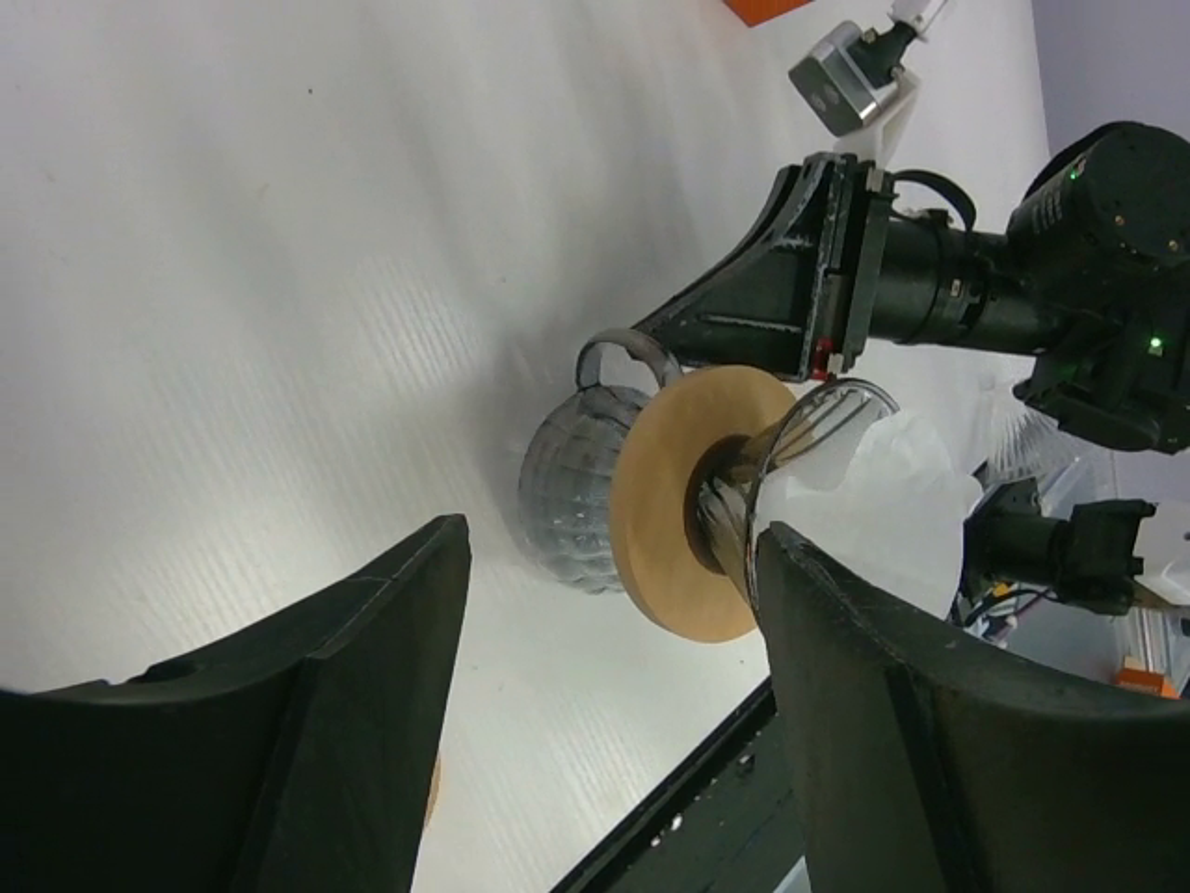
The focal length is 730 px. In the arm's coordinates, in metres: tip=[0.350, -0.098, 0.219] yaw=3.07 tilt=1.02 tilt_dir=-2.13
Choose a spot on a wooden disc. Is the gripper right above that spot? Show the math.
Wooden disc: at (716, 404)
Where the gripper would land: (331, 488)
Gap right in the image ≈ 0.122 m
Gap up in the image ≈ 0.034 m
Image right, in the arm's axes = (cos(yaw), sin(yaw)) = (cos(3.07), sin(3.07)) = (-0.997, 0.072)
Image up, in the arm's axes = (-sin(yaw), cos(yaw)) = (-0.072, -0.997)
Move = gap right · image right + gap up · image up = 0.122 · (-0.997, 0.072) + 0.034 · (-0.072, -0.997) = (-0.124, -0.025) m
New position = tip + move = (0.350, -0.098) + (-0.124, -0.025) = (0.226, -0.123) m
Distance to move = √((-0.124)² + (-0.025)²) = 0.126 m
Lined up (within 0.02 m)? 0.126 ≥ 0.02, so no
